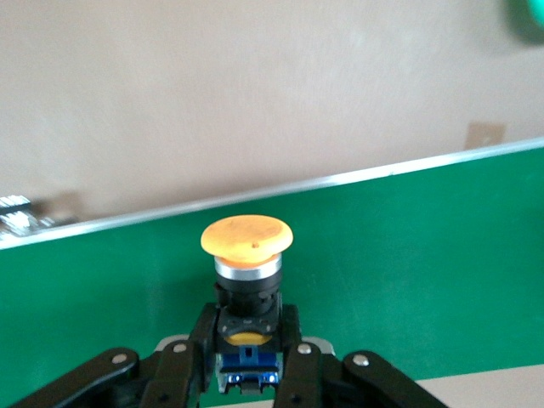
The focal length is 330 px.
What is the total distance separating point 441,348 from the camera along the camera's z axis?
0.222m

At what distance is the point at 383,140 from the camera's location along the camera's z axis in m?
0.263

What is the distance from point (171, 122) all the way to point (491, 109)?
0.253 meters

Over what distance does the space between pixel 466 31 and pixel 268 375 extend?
0.268 metres

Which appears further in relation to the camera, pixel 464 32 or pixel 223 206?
pixel 464 32

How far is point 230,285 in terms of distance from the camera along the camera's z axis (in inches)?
5.21

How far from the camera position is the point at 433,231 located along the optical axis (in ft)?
0.673

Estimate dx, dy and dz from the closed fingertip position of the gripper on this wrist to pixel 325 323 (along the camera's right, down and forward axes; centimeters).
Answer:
(4.6, 2.0, 5.7)

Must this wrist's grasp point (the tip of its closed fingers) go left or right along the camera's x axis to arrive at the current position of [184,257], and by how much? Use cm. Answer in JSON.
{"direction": "left", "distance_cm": 4.8}

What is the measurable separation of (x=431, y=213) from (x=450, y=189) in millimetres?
18

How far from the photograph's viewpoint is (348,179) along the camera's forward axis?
20.3 centimetres

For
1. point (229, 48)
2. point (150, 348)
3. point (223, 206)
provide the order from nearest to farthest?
1. point (223, 206)
2. point (150, 348)
3. point (229, 48)

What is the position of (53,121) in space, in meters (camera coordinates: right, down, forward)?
(-0.183, -0.070, 0.271)

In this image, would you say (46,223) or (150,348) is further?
(46,223)

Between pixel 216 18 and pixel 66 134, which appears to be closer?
pixel 216 18

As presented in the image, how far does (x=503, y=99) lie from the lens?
9.87 inches

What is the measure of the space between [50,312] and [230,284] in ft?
0.571

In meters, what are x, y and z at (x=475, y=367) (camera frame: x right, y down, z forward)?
(0.138, 0.111, 0.223)

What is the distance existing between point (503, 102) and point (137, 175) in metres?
0.299

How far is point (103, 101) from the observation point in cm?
26.6

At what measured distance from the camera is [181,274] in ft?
0.714

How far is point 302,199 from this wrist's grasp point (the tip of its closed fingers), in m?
0.080

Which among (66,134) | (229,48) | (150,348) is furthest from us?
(66,134)

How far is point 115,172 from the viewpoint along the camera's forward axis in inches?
10.97

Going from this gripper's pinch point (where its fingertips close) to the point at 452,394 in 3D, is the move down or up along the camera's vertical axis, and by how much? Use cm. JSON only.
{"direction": "down", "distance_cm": 12.0}

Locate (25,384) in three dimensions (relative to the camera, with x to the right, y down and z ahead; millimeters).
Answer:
(-183, 132, 240)

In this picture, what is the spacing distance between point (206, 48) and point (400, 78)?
0.499 ft
